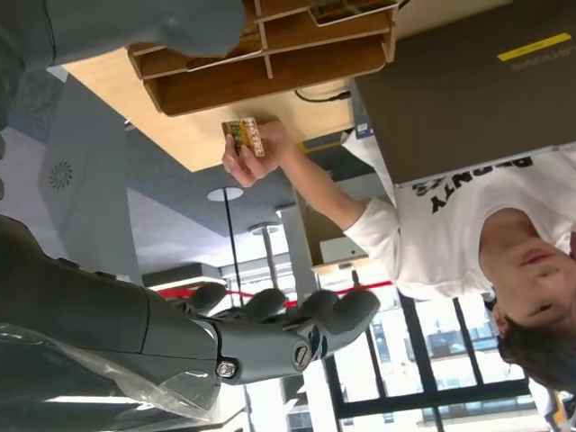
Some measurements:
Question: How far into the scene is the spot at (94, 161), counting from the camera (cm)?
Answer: Approximately 117.3 centimeters.

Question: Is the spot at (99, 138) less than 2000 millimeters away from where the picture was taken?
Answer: Yes.

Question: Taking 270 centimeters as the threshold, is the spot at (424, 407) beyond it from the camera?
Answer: Yes.

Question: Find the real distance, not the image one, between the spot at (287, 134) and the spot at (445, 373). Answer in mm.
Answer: Approximately 4262 millimeters.

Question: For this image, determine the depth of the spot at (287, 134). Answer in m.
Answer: Approximately 0.654 meters.

